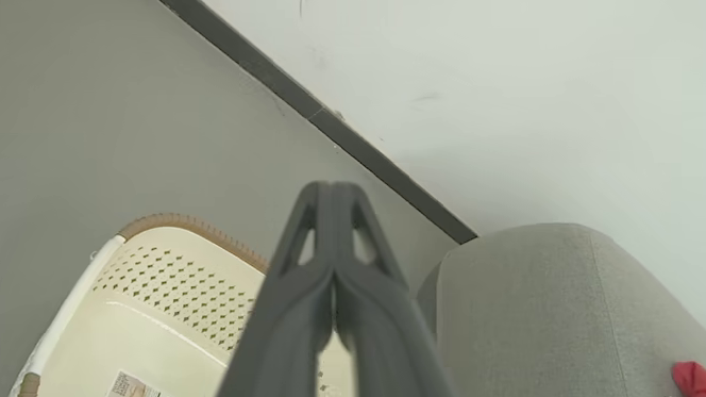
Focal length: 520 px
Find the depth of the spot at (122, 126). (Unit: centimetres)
Approx. 69.4 cm
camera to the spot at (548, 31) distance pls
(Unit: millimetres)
Approx. 791 mm
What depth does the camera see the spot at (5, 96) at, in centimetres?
Approx. 59.3 cm
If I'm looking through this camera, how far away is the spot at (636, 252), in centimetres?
Approx. 111.2 cm
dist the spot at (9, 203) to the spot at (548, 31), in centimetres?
Approx. 77.0 cm
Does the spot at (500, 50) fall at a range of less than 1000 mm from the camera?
Yes
